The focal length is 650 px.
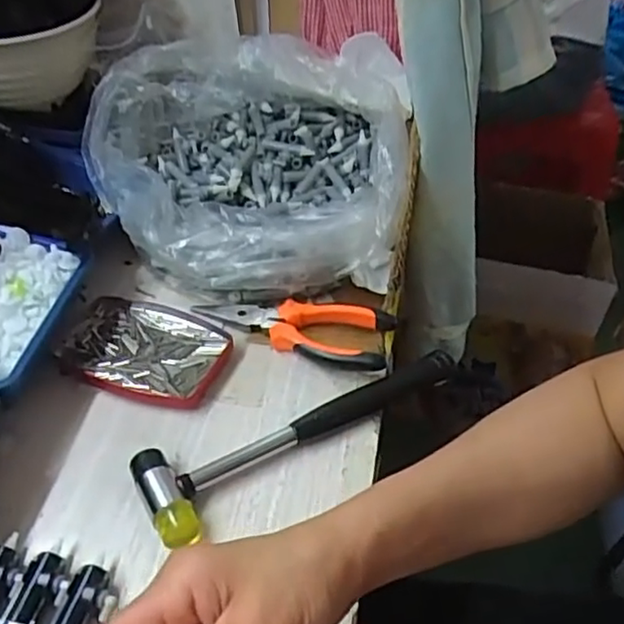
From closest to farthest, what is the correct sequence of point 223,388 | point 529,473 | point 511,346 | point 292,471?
point 529,473 → point 292,471 → point 223,388 → point 511,346

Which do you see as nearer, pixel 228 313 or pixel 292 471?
pixel 292 471

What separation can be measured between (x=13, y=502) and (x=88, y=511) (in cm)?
4.8

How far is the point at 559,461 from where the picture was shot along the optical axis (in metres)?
0.341

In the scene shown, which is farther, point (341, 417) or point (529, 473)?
point (341, 417)

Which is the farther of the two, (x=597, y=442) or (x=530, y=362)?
(x=530, y=362)

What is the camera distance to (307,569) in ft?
0.842

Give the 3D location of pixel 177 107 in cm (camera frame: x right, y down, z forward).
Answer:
(-12.2, -18.6, 59.2)

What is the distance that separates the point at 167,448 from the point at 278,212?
0.681 ft

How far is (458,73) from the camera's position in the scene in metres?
0.508

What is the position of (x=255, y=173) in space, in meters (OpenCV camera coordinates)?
(-0.051, -0.124, 0.586)

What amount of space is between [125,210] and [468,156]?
288mm

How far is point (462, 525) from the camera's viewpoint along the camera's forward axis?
0.320 meters

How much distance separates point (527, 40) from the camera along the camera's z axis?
20.12 inches

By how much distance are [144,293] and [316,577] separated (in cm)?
35.0

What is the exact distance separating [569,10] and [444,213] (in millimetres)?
688

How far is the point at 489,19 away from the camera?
19.25 inches

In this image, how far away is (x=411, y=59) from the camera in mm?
489

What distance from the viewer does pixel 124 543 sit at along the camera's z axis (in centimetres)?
38.7

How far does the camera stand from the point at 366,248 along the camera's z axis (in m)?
0.491

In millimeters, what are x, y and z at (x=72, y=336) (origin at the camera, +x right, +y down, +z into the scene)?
(-181, 19, 493)

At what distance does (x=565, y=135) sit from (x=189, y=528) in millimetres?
1165

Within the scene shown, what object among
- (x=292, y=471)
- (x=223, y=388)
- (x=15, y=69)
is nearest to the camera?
(x=292, y=471)
